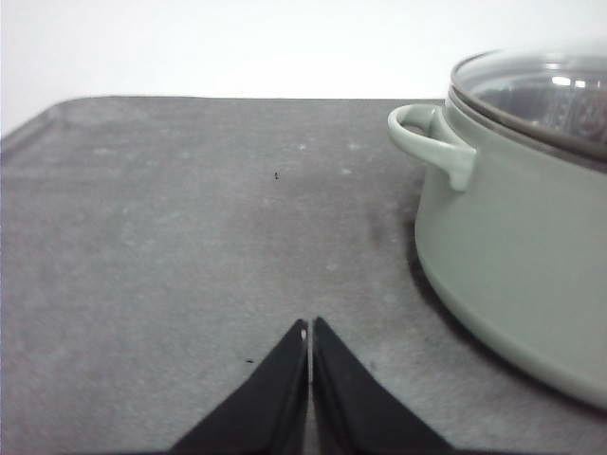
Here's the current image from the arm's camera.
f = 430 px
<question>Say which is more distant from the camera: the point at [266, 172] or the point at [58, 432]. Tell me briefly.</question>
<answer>That's the point at [266, 172].</answer>
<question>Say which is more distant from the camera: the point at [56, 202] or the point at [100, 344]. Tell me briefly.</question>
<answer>That's the point at [56, 202].</answer>
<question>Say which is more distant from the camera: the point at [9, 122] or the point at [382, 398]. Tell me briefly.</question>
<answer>That's the point at [9, 122].</answer>
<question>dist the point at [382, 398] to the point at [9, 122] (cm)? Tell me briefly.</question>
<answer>That's roughly 84.7 cm.</answer>
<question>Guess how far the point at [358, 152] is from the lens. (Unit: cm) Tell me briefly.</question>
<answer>That's 53.1 cm.</answer>
